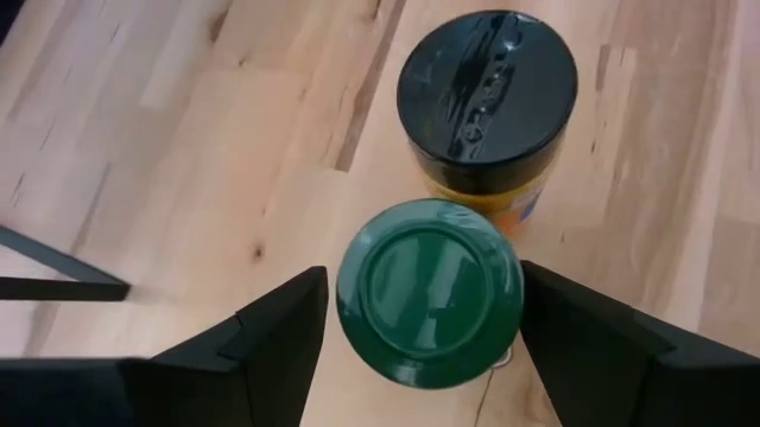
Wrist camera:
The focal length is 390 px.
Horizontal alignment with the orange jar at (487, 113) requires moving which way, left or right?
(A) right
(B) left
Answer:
(A) right
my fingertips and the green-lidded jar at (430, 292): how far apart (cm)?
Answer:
1.9 cm
